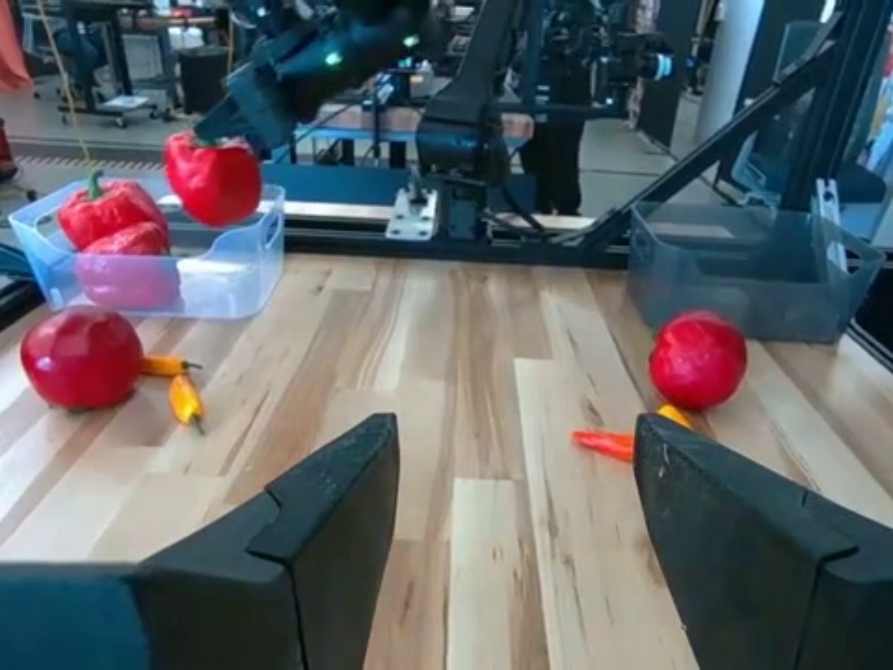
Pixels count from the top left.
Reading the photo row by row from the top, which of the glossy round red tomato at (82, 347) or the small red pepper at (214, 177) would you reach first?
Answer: The small red pepper.
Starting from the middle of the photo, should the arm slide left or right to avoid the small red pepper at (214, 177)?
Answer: Right.
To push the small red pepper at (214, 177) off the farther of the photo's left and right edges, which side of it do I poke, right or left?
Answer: Left.
